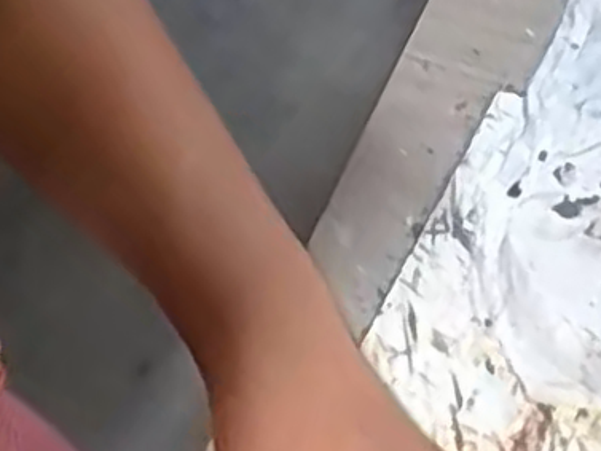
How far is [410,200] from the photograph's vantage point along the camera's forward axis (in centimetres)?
40.9

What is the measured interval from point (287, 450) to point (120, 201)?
9.5 centimetres

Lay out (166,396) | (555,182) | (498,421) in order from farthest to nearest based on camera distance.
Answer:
(166,396)
(555,182)
(498,421)

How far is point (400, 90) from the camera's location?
1.442 feet

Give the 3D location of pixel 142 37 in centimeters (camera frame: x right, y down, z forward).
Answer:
(-5.5, -6.6, 34.5)

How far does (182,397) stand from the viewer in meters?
1.341

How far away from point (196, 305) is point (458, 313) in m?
0.113

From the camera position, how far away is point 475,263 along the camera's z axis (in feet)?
1.267

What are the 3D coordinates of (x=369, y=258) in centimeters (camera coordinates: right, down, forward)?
(2.8, 1.3, 39.9)

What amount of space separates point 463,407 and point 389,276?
6.0cm

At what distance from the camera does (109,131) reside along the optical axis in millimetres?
322

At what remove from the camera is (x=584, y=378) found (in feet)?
1.173

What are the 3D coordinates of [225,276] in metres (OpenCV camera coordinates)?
(-0.023, 0.015, 0.310)

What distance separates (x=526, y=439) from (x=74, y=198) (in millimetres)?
179

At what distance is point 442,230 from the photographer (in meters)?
0.397

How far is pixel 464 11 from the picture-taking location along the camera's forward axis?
18.00 inches

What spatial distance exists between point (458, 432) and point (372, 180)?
0.370ft

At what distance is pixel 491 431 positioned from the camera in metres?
0.357

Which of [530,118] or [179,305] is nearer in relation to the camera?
[179,305]

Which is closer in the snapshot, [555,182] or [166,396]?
[555,182]

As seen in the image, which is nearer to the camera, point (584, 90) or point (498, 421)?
point (498, 421)

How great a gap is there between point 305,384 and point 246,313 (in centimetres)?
2.8

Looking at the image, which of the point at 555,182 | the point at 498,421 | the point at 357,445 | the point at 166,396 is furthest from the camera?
the point at 166,396
